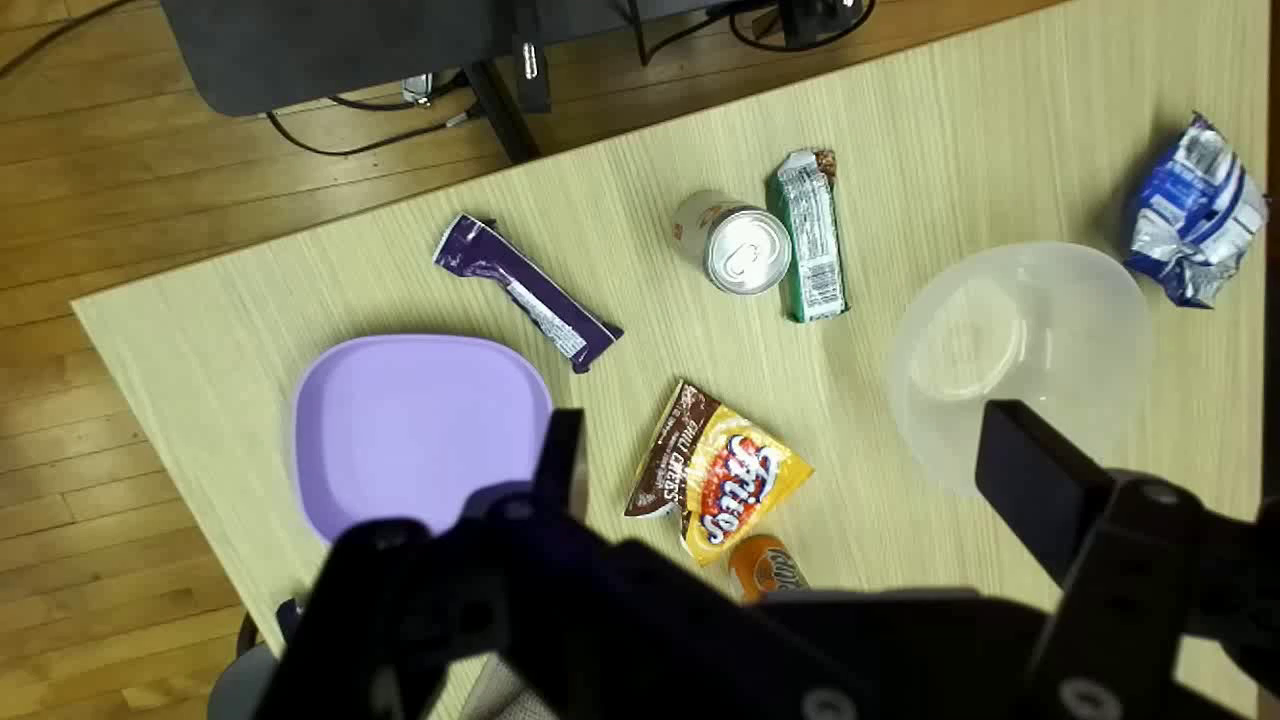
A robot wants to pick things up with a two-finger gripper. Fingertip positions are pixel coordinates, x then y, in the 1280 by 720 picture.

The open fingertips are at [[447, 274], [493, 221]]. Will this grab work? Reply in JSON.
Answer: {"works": false, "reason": "off_balance"}

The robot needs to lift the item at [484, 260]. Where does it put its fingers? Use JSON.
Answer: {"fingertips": [[509, 319], [557, 262]]}

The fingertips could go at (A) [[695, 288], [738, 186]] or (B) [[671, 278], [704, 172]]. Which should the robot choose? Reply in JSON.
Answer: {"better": "A", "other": "slips"}

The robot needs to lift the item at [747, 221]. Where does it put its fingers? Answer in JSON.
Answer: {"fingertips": [[700, 293], [764, 193]]}

